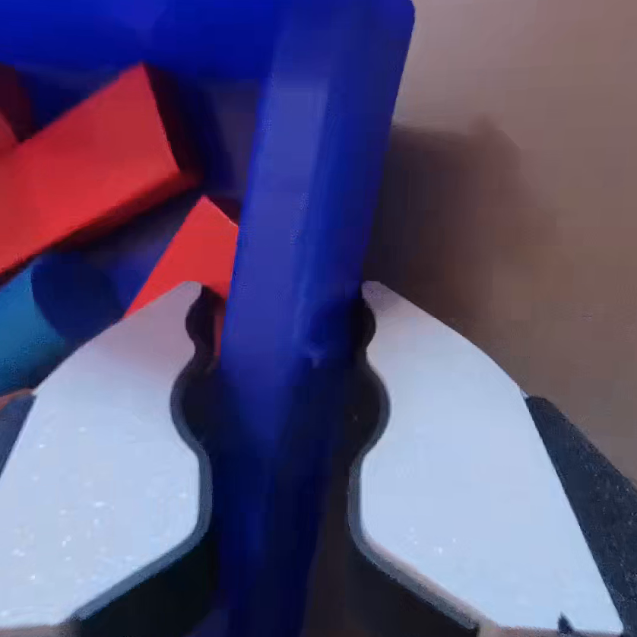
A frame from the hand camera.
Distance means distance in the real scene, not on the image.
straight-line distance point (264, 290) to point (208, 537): 4.6 centimetres.
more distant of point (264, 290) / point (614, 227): Point (614, 227).
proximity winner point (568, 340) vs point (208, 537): Point (208, 537).
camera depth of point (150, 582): 6.6 centimetres.
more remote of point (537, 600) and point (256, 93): Point (256, 93).
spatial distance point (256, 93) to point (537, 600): 12.6 centimetres.
